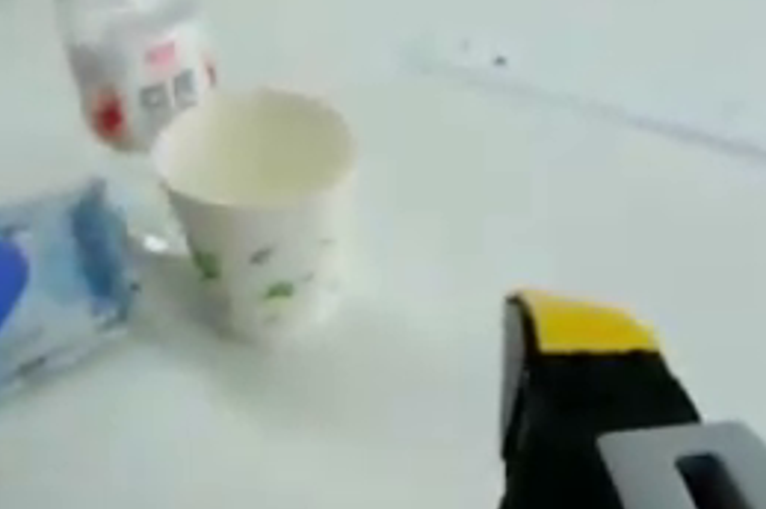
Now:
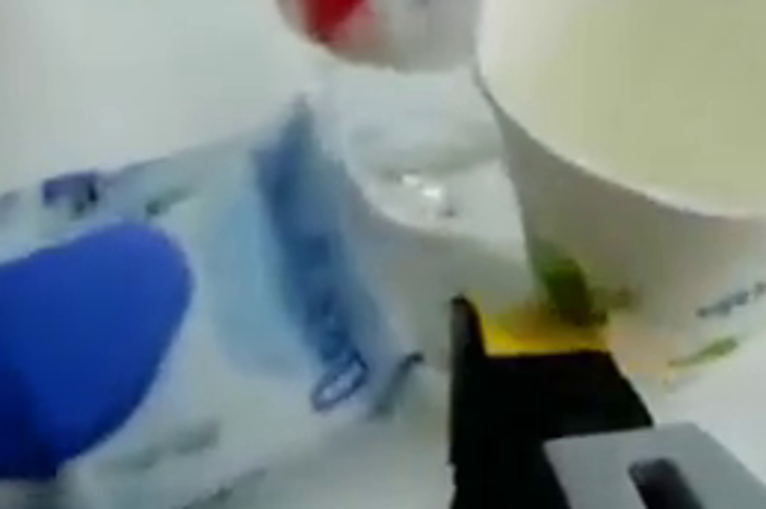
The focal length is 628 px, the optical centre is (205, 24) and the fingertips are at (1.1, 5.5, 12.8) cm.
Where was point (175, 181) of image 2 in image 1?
[20, 218]
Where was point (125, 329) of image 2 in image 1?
out of view
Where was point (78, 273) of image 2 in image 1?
out of view
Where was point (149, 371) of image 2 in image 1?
[4, 313]
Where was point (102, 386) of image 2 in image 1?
out of view
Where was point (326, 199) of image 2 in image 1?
[106, 229]
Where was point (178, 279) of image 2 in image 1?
[22, 270]
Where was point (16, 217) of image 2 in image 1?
out of view
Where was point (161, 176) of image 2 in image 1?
[10, 214]
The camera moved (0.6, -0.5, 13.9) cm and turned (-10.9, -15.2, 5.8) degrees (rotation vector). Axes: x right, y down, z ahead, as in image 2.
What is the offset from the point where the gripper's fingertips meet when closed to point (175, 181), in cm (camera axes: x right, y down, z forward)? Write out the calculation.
In image 1: (20, 218)
Lens distortion: too large to triangulate
Depth ≈ 18.9 cm
Right of the camera = (x − centre x) × depth / focal length = (175 − 205) × 18.9 / 628 = -0.9 cm
Down from the camera = (y − centre y) × depth / focal length = (181 − 24) × 18.9 / 628 = 4.7 cm
From the fingertips = (right, down, depth) − fingertips = (-0.9, 4.7, 18.9) − (1.1, 5.5, 12.8) = (-2.0, -0.8, 6.1) cm
Would the fingertips close on that exact spot? no
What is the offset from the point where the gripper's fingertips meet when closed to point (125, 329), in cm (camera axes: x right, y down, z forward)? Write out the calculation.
In image 1: out of view, so can't triangulate
Depth ≈ 14.7 cm
Right of the camera ≈ -2.1 cm
Down from the camera ≈ 7.9 cm
From the fingertips = (right, down, depth) − fingertips = (-2.1, 7.9, 14.7) − (1.1, 5.5, 12.8) = (-3.2, 2.4, 1.9) cm
Would the fingertips close on that exact spot? no
